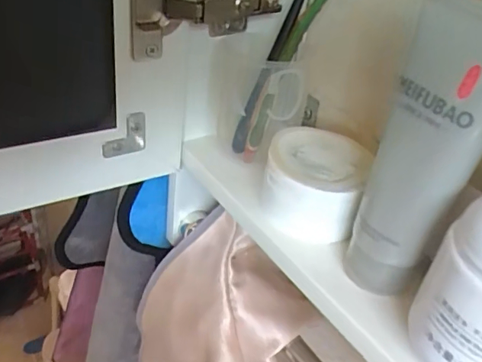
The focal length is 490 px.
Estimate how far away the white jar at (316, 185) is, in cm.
30.3
